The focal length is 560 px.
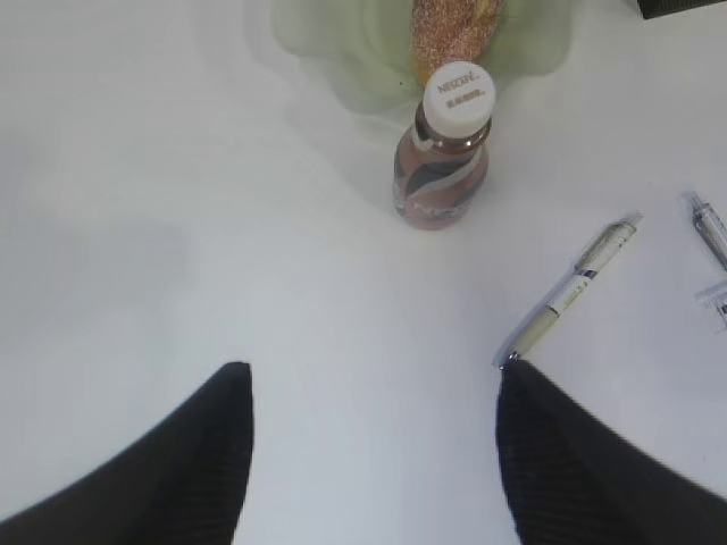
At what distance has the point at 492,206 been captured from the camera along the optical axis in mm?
408

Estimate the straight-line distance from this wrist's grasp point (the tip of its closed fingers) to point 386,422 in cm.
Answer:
27.4

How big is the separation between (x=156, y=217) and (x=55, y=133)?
10.4cm

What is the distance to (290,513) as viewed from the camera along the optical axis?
1.219ft

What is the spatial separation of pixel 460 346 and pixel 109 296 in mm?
252

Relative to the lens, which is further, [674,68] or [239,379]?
[674,68]

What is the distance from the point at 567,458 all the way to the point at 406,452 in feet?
1.021

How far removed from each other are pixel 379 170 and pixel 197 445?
342 millimetres

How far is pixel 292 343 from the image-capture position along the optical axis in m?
0.392

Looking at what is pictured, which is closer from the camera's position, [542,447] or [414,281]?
[542,447]

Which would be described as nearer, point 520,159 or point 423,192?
point 423,192

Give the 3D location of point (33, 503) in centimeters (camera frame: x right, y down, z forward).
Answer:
(-22.1, 16.7, 37.6)

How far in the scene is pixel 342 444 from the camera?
0.379m

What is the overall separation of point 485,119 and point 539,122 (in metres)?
0.184

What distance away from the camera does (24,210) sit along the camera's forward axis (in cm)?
41.5

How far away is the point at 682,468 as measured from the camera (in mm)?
371

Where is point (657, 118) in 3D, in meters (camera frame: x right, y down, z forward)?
(0.216, -0.100, 0.417)

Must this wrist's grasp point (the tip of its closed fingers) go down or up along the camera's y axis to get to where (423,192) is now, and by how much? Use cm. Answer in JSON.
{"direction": "up", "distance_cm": 6.8}

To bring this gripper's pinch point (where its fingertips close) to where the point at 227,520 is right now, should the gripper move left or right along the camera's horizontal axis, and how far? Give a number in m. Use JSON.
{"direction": "left", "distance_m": 0.027}

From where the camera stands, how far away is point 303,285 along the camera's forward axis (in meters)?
0.400

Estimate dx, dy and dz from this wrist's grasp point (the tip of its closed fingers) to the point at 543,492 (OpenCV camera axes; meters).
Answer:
(0.027, 0.008, -0.027)

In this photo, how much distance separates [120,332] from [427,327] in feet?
0.710

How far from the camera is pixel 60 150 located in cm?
42.4

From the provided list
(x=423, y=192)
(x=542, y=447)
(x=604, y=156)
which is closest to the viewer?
(x=542, y=447)

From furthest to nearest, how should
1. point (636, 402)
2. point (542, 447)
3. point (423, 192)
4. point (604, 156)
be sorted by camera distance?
1. point (604, 156)
2. point (636, 402)
3. point (423, 192)
4. point (542, 447)

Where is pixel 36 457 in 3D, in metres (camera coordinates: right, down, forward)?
(-0.222, 0.138, 0.382)

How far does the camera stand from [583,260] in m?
0.394
